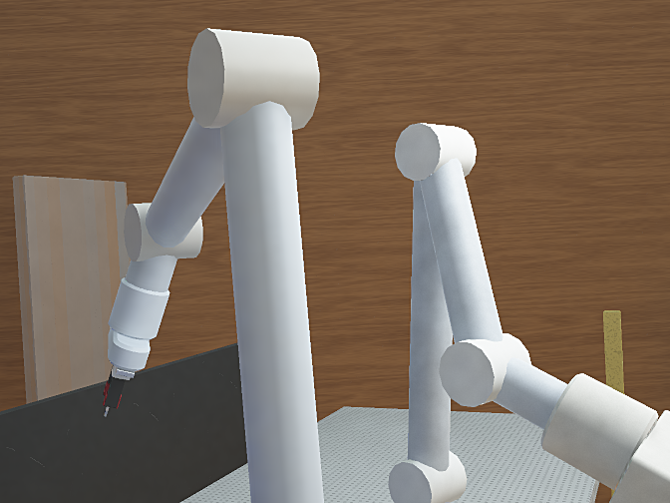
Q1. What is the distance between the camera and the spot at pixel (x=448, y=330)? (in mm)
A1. roughly 774 mm

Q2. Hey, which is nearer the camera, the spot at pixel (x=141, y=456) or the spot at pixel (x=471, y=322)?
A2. the spot at pixel (x=471, y=322)

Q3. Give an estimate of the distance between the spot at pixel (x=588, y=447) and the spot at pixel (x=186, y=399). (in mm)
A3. roughly 1109 mm

